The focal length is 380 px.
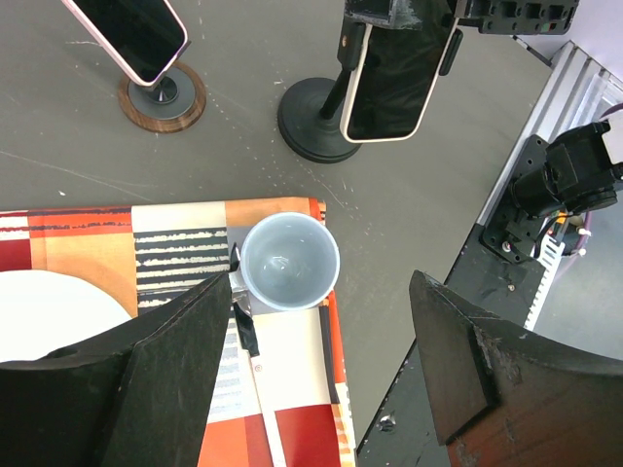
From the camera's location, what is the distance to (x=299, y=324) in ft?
1.325

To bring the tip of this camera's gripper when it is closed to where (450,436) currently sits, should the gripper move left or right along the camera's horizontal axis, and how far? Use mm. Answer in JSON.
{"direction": "right", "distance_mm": 35}

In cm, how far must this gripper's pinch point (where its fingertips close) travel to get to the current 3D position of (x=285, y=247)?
23.6

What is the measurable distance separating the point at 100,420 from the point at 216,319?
66mm

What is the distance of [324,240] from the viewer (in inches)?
13.52

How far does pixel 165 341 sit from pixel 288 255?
0.993 feet

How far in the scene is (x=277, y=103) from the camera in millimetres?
468

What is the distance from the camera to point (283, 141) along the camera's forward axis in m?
0.458

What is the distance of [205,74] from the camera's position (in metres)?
0.454

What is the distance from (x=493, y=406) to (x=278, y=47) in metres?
0.503

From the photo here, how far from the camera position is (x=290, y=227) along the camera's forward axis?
0.350 meters

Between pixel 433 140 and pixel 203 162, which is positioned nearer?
pixel 203 162

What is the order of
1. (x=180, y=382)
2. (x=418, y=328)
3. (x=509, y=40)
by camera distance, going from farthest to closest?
(x=509, y=40)
(x=418, y=328)
(x=180, y=382)

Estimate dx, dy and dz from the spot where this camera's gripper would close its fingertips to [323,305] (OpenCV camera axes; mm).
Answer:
(7, 56, 257)

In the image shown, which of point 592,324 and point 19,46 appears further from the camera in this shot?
point 592,324

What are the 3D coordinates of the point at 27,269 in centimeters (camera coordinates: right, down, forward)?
(-27.2, 3.3, 35.4)

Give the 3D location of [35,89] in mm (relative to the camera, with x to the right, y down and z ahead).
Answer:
(-300, -154, 401)

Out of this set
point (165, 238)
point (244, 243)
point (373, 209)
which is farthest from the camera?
point (373, 209)

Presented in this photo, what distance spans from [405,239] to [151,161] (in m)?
0.306

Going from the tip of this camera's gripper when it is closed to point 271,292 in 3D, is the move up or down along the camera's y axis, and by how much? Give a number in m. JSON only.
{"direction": "down", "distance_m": 0.037}

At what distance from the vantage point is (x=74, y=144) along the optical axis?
39.8cm

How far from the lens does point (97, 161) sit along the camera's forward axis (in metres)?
0.399

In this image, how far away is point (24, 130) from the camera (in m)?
0.389

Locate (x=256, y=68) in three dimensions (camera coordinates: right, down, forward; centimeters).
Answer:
(-7.5, -20.7, 47.3)

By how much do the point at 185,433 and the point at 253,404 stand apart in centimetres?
30.1

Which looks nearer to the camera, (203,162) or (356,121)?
(356,121)

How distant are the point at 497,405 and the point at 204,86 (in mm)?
462
